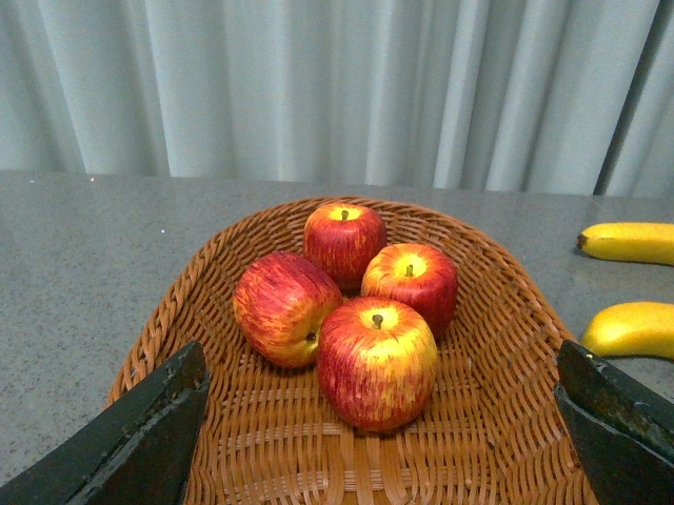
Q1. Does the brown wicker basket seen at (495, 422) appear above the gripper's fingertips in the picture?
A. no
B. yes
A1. A

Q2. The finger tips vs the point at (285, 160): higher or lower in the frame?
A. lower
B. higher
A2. A

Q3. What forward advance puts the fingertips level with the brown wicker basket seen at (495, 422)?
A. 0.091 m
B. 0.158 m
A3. A

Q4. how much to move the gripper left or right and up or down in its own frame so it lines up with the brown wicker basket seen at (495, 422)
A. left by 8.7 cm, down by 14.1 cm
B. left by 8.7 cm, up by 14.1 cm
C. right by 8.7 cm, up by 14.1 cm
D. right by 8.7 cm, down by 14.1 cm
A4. D

